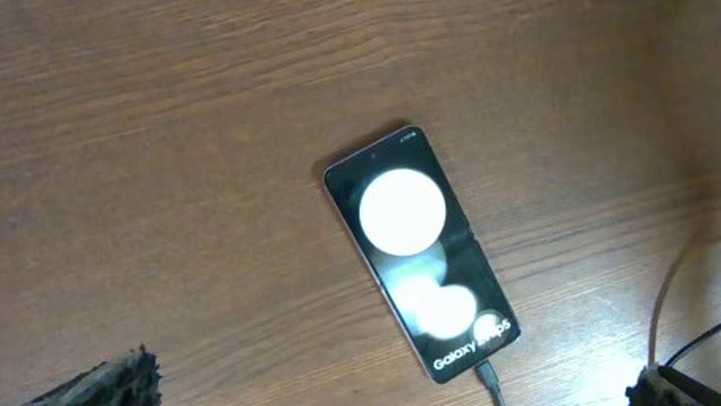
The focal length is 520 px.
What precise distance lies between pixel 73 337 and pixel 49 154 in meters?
0.111

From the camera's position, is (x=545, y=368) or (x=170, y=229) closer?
(x=170, y=229)

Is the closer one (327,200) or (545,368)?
(327,200)

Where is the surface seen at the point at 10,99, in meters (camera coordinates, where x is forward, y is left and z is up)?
(0.314, 0.202, 0.060)

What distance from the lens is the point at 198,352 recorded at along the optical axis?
33.3 centimetres

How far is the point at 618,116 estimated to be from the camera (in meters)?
0.348

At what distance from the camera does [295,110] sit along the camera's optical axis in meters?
0.329

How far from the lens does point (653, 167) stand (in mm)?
353

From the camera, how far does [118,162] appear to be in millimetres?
322

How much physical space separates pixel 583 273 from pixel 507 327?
0.225ft

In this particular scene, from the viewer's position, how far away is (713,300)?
366 millimetres

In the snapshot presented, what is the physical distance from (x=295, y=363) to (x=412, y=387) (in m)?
0.081

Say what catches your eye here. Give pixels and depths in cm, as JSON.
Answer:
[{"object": "phone", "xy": [427, 267], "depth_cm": 33.5}]

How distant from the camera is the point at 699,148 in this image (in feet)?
1.166

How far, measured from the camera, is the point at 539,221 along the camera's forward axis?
1.142 feet

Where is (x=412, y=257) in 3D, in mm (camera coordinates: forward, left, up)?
(334, -35, -36)

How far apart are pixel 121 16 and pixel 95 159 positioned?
86 mm
